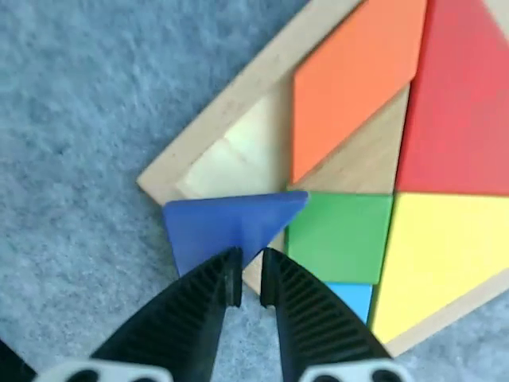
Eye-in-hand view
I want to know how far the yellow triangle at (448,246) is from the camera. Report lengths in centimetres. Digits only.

12.4

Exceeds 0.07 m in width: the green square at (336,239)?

no

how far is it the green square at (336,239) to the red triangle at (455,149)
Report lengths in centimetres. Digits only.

4.6

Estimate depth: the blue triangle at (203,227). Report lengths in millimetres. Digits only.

121

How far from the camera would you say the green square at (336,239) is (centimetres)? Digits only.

12.3

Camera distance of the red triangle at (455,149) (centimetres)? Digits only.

11.0

